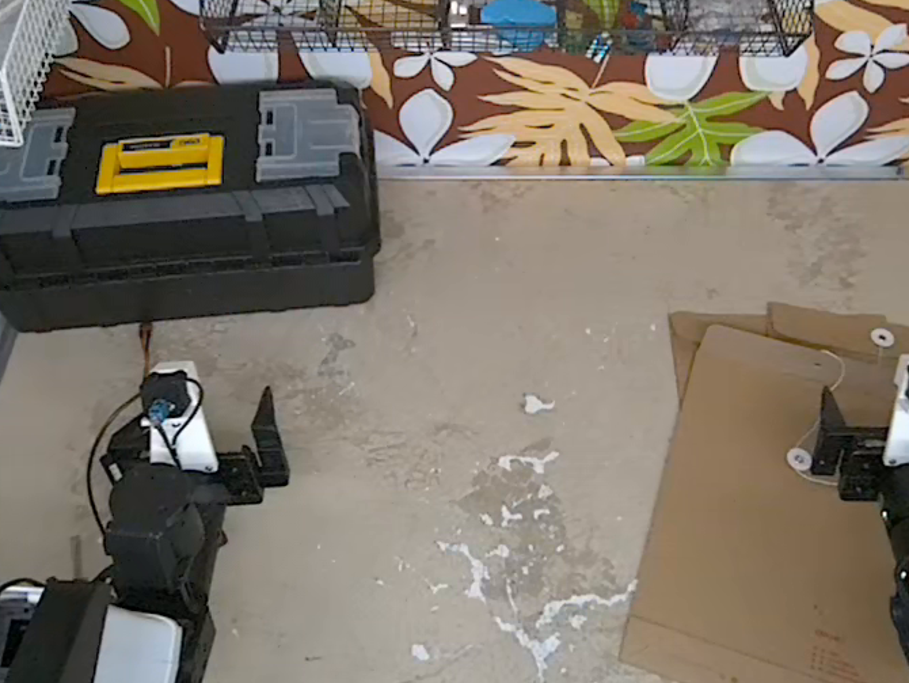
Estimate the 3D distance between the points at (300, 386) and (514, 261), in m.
0.28
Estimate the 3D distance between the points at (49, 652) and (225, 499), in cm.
33.2
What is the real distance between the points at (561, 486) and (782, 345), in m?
0.27
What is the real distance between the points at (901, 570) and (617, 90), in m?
0.63
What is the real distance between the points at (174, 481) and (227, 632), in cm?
23.4
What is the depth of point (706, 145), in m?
1.24
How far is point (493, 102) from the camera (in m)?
1.18
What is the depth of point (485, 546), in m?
0.93
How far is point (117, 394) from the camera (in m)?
1.03
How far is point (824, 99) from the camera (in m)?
1.19
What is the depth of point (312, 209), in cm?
96.8
